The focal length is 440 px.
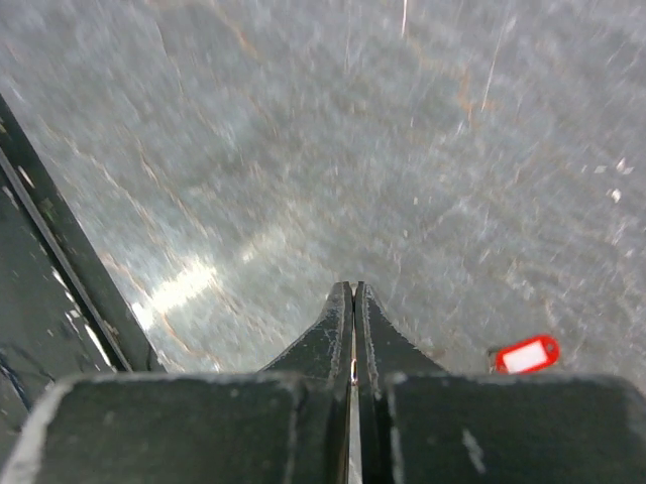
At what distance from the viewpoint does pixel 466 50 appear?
339 millimetres

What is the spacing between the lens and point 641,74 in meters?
0.328

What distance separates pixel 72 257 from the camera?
334 millimetres

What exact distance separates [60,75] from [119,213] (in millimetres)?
124

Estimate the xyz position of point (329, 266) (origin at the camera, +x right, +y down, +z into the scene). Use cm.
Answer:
(0.6, 1.8, 31.9)

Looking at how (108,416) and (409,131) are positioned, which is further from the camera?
(409,131)

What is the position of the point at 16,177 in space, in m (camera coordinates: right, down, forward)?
(-0.230, -0.048, 0.347)

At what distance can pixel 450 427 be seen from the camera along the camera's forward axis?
0.102 ft

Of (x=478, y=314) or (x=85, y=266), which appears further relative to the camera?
(x=85, y=266)

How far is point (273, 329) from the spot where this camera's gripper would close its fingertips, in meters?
0.178

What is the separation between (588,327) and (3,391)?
0.414 m

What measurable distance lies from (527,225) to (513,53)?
141 mm

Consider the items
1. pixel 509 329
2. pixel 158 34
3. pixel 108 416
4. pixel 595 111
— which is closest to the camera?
pixel 108 416

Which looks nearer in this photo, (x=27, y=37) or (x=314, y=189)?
(x=314, y=189)

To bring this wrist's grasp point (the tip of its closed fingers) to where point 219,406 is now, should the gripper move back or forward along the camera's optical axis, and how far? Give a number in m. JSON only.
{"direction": "back", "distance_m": 0.115}

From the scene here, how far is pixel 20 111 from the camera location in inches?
13.89

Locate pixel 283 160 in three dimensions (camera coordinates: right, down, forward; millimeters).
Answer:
(-29, -62, 334)

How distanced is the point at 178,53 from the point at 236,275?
0.184 metres

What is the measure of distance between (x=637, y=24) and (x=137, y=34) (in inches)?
16.00

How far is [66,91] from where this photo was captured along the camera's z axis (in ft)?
1.160

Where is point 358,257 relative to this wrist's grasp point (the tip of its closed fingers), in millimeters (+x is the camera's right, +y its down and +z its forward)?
(16, -6, 170)

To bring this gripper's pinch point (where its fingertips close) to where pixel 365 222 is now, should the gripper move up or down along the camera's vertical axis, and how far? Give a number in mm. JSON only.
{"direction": "up", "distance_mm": 33}

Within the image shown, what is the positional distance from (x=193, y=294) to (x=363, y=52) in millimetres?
228

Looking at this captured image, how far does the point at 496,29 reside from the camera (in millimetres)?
340

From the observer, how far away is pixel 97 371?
0.317m

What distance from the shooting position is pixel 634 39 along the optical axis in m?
0.332

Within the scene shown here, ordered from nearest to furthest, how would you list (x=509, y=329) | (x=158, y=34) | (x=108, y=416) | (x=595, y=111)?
(x=108, y=416), (x=509, y=329), (x=595, y=111), (x=158, y=34)
